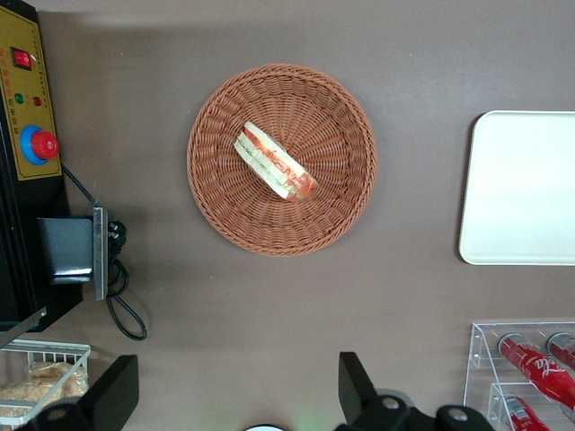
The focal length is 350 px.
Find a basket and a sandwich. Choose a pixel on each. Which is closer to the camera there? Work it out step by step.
Basket: at (337, 212), depth ≈ 57.6 cm
Sandwich: at (277, 162), depth ≈ 48.6 cm
Comparison: 48.6 < 57.6
Closer to the camera: sandwich
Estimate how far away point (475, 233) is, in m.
0.613
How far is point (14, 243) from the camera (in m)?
0.483
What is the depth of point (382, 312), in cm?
64.8
